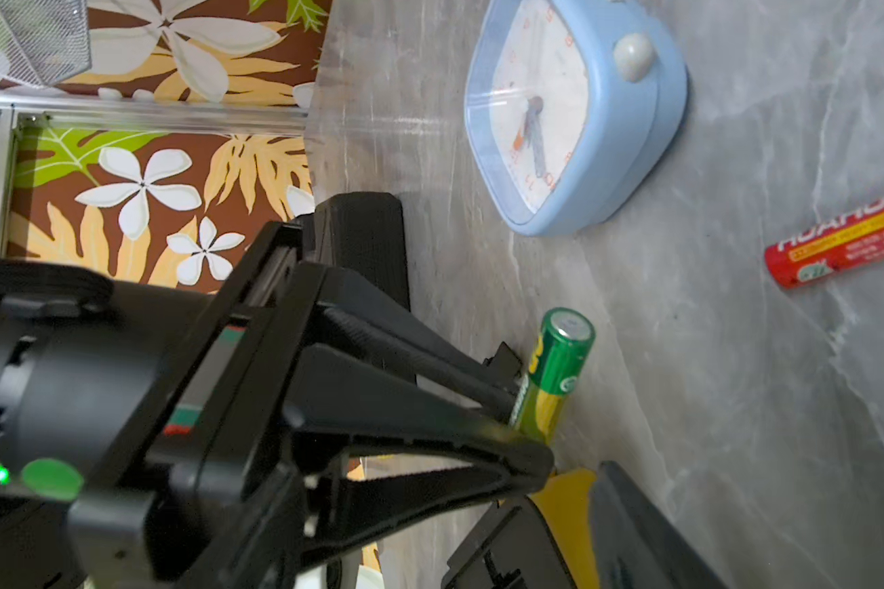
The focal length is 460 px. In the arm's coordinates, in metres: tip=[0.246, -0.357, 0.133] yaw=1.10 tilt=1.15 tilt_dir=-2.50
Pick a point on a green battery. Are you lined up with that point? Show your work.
Green battery: pixel (566, 337)
Going straight down, the gripper lands at: (772, 387)
Error right in the picture ≈ -0.006 m
Error up in the picture ≈ 0.024 m
Picture right, in the arm's axes = (cos(yaw), sin(yaw)) = (cos(1.10), sin(1.10)) = (0.454, 0.891)
Picture up, in the arm's axes = (-sin(yaw), cos(yaw)) = (-0.891, 0.454)
Move = error right × picture right + error up × picture up = -0.006 × (0.454, 0.891) + 0.024 × (-0.891, 0.454) = (-0.024, 0.006) m
Goal = tip + move = (0.246, -0.357) + (-0.024, 0.006) = (0.222, -0.351) m
Distance to move = √((-0.024)² + 0.006²) = 0.025 m
Lined up (within 0.02 m)? 0.025 ≥ 0.02, so no
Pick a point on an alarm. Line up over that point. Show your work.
Alarm: pixel (562, 117)
Going straight down, the gripper lands at: (772, 387)
Error right in the picture ≈ -0.058 m
Error up in the picture ≈ 0.087 m
Picture right, in the arm's axes = (cos(yaw), sin(yaw)) = (cos(1.10), sin(1.10)) = (0.454, 0.891)
Picture up, in the arm's axes = (-sin(yaw), cos(yaw)) = (-0.891, 0.454)
Move = error right × picture right + error up × picture up = -0.058 × (0.454, 0.891) + 0.087 × (-0.891, 0.454) = (-0.104, -0.012) m
Goal = tip + move = (0.246, -0.357) + (-0.104, -0.012) = (0.142, -0.369) m
Distance to move = √((-0.104)² + (-0.012)²) = 0.105 m
Lined up to begin with (within 0.02 m)? 0.105 ≥ 0.02, so no
